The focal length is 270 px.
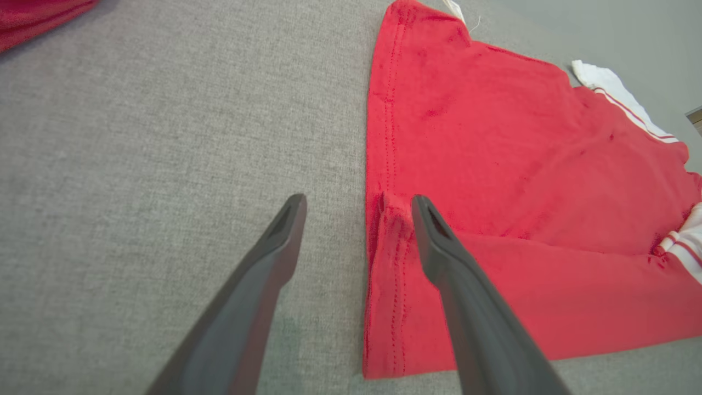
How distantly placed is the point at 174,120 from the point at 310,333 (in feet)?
0.395

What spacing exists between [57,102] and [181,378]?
14.5 centimetres

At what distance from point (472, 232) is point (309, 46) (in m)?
0.156

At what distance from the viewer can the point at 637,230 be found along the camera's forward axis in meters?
0.213

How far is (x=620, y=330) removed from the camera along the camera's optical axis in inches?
7.05

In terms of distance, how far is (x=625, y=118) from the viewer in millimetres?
264

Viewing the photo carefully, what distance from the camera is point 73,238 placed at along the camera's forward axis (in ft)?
0.338

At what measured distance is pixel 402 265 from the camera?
140 millimetres

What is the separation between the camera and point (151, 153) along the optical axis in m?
0.122

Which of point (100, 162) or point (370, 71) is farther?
point (370, 71)

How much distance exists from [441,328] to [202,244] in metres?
0.124

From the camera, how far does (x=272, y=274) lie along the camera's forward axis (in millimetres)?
73

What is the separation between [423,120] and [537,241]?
0.366 feet

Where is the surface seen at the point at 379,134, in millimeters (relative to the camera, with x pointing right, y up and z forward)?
(18, 33, 161)

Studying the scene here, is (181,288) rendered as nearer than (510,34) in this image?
Yes

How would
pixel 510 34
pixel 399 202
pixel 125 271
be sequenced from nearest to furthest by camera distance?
1. pixel 125 271
2. pixel 399 202
3. pixel 510 34

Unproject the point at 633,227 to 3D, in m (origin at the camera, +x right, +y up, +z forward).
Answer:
(0.239, -0.032, 0.213)

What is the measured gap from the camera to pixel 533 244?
16.8 cm

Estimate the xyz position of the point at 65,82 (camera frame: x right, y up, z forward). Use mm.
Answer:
(-135, 51, 120)

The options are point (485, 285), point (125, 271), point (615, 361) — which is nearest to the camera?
point (485, 285)

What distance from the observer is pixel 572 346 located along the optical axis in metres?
0.164

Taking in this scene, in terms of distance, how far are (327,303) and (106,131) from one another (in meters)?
0.129

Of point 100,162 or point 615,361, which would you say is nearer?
point 100,162
